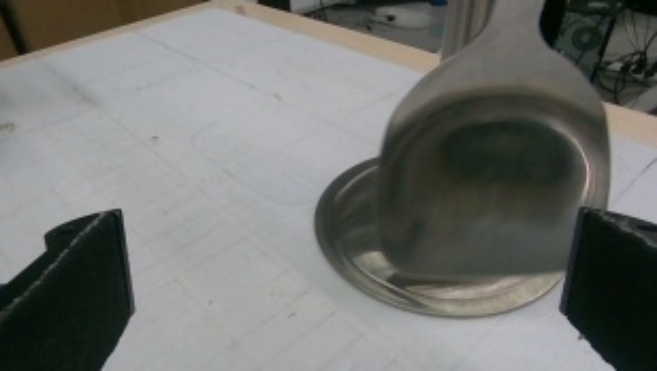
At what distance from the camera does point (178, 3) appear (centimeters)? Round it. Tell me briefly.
Point (178, 3) lies at roughly 202 centimeters from the camera.
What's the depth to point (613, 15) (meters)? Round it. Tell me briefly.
From the lens, point (613, 15) is about 1.54 meters away.
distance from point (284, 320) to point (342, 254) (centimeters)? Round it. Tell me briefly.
Straight-line distance, point (284, 320) to point (342, 254): 5 centimeters.
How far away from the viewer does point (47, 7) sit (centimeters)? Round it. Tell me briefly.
The range from the camera to point (47, 7) is 167 centimeters.
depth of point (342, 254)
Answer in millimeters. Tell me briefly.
Point (342, 254) lies at roughly 257 millimeters from the camera.
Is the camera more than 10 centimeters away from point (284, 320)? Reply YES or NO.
YES
